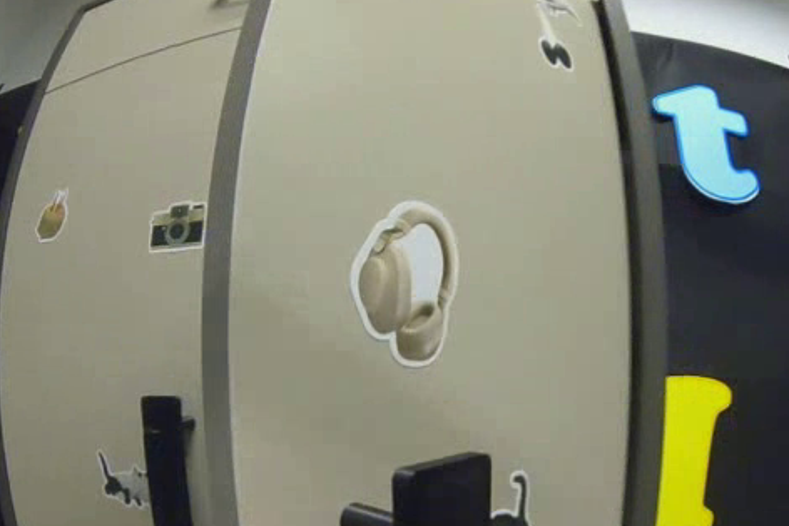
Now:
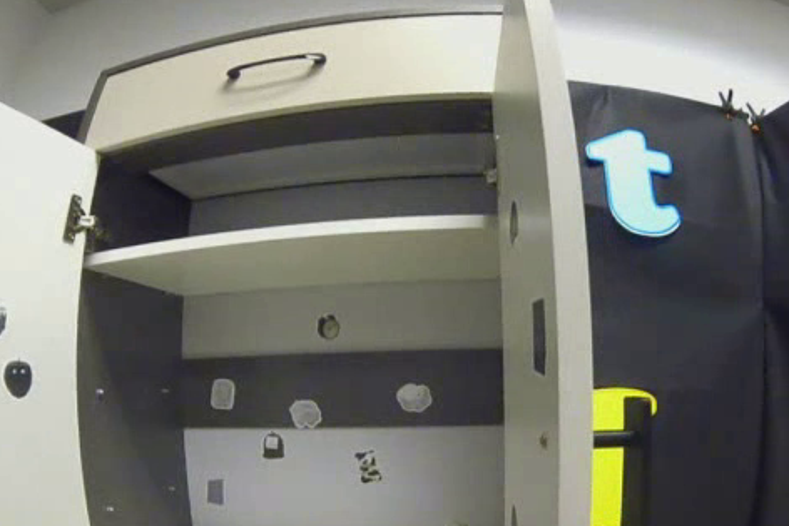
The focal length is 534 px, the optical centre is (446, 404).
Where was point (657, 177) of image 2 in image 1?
[732, 139]
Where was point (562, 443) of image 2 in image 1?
moved
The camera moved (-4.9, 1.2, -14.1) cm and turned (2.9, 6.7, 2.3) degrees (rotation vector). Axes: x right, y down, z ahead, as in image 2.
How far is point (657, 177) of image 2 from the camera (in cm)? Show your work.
In image 1: (732, 139)
Lens distortion: too large to triangulate
Depth by eye ~ 102.1 cm
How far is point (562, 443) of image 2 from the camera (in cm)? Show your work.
In image 1: it moved, so can't triangulate
Depth by eye ~ 22.5 cm
